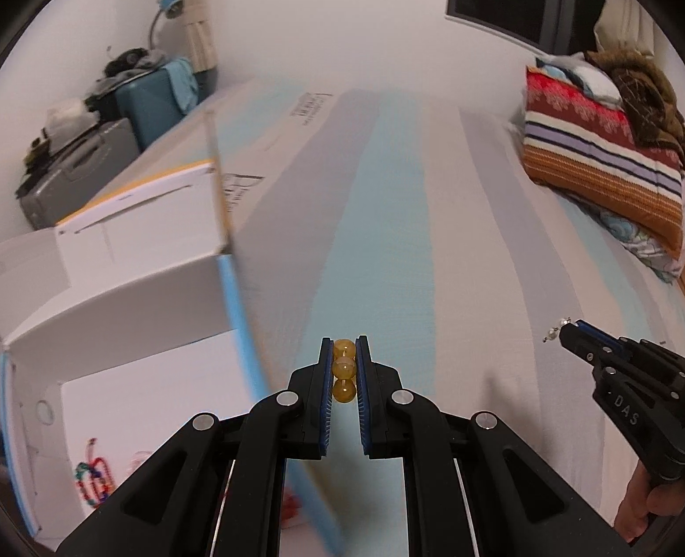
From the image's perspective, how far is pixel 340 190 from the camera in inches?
18.99

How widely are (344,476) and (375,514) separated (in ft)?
0.167

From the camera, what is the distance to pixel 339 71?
0.862 meters

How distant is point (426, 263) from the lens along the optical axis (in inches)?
14.64

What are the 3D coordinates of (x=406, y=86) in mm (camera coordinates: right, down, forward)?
(256, -770, 864)

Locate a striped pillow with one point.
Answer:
(599,161)

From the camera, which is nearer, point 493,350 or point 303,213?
point 493,350

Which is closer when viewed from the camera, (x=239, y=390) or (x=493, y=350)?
(x=239, y=390)

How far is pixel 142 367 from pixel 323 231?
0.314 metres

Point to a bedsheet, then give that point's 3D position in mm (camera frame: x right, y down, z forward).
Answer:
[389, 222], at (76, -92, 429)

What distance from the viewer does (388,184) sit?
0.508 meters

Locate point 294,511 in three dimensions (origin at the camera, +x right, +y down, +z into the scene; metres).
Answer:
(-0.043, 0.210, 0.174)

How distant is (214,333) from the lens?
273 millimetres

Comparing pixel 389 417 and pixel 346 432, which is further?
pixel 346 432

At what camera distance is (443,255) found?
15.22 inches

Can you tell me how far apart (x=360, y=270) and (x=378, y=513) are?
0.947 ft

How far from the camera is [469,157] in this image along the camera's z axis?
63.8 cm

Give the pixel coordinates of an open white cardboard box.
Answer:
(124, 275)

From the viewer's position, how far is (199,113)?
746 mm

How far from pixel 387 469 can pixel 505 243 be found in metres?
0.411
